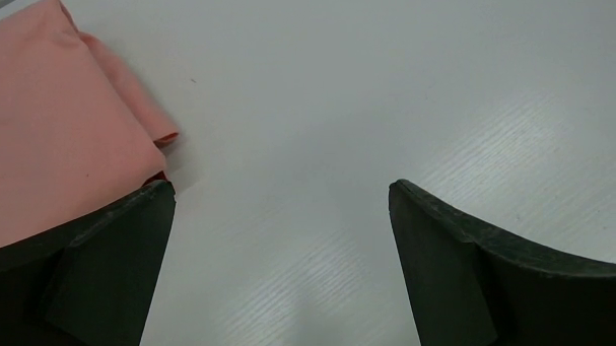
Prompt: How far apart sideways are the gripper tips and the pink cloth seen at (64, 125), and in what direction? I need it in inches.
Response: left by 6.8

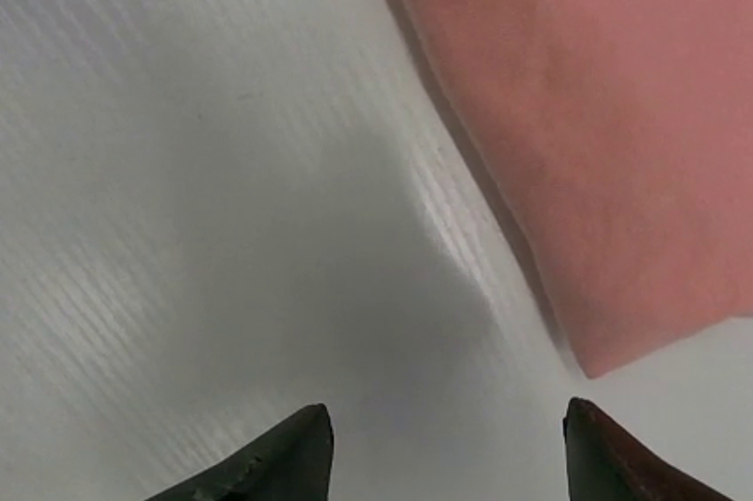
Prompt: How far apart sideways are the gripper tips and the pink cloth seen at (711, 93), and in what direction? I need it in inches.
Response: right by 2.4

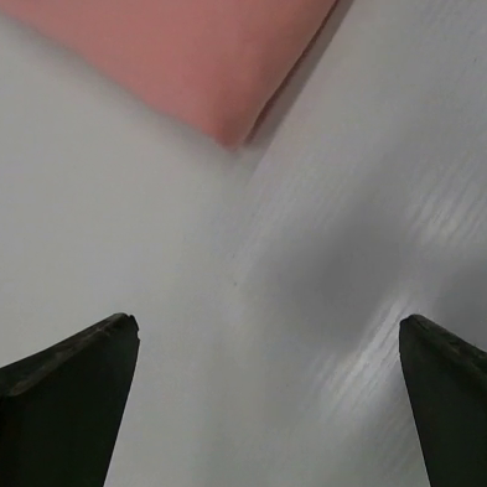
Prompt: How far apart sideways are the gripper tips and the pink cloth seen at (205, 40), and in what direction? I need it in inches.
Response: left by 0.8

